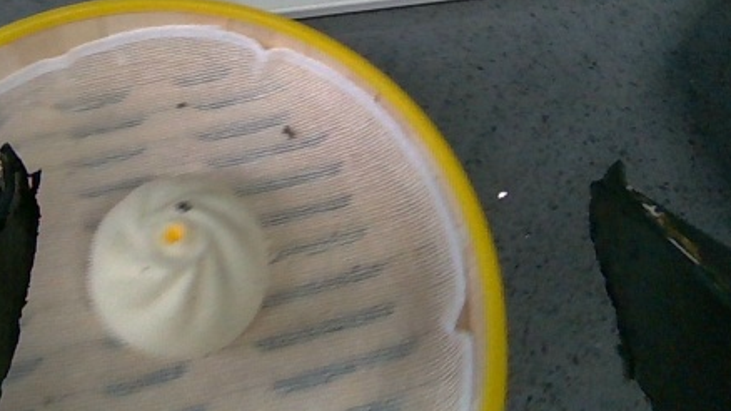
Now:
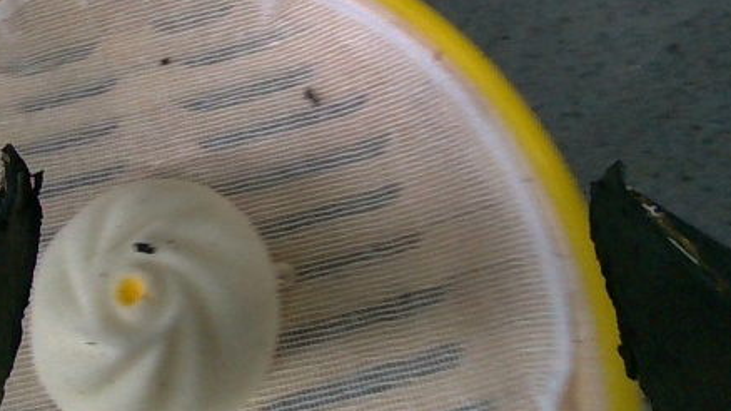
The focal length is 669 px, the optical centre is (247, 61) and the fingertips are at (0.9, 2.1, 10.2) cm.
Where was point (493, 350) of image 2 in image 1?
[417, 302]
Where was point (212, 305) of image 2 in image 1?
[226, 251]
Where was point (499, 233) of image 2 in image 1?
[420, 222]
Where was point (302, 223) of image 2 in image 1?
[282, 217]
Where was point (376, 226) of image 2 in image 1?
[334, 220]
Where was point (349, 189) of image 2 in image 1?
[315, 195]
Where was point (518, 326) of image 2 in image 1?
[434, 285]
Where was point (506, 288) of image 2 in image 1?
[425, 259]
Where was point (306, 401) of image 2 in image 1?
[285, 337]
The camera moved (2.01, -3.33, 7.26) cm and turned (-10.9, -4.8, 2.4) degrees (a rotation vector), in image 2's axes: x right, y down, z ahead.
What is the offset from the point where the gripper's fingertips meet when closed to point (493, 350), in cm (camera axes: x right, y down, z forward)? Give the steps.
Match in image 1: (417, 302)
Lens distortion: small
Corrected for the turn = (417, 302) rotated by (10.9, 4.8, -2.4) degrees = (476, 162)
Disparity in y = 162 − 350 = -188 px
Pixels from centre = 162 − 61 = 101 px
Depth = (focal length × move down − pixels from centre × move ahead) / disparity = (669 × (-3.33) − 101 × 7.26) / (-188) = (-2227.77 − 733.26) / (-188) = -2961.03 / (-188) = 15.8 cm
Right of the camera = (x − centre x) × depth / focal length = (493 − 247) × 15.8 / 669 = 5.8 cm
Down from the camera = (y − centre y) × depth / focal length = (350 − 61) × 15.8 / 669 = 6.8 cm
From the fingertips = (right, down, depth) − fingertips = (5.8, 6.8, 15.8) − (0.9, 2.1, 10.2) = (4.9, 4.7, 5.6) cm
Would closing now pinch that exact spot? no
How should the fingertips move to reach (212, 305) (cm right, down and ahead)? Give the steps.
Match in image 1: (226, 251)
Lens distortion: small
Corrected for the turn = (226, 251) rotated by (10.9, 4.8, -2.4) degrees = (287, 119)
Disparity in y = 119 − 305 = -186 px
Pixels from centre = 119 − 61 = 58 px
Depth = (focal length × move down − pixels from centre × move ahead) / disparity = (669 × (-3.33) − 58 × 7.26) / (-186) = (-2227.77 − 421.08) / (-186) = -2648.85 / (-186) = 14.2 cm
Right of the camera = (x − centre x) × depth / focal length = (212 − 247) × 14.2 / 669 = -0.7 cm
Down from the camera = (y − centre y) × depth / focal length = (305 − 61) × 14.2 / 669 = 5.2 cm
From the fingertips = (right, down, depth) − fingertips = (-0.7, 5.2, 14.2) − (0.9, 2.1, 10.2) = (-1.6, 3.1, 4.0) cm
Would closing now pinch that exact spot? no
